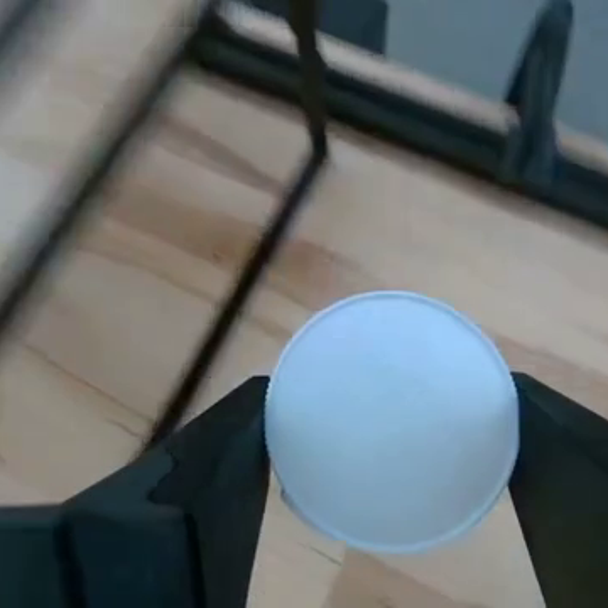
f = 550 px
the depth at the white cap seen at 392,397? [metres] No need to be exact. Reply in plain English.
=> The distance between the lens and the white cap seen at 392,397 is 0.09 m.
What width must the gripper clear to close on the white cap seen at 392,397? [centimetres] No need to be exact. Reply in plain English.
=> The physical width of the white cap seen at 392,397 comes out to 4 cm.
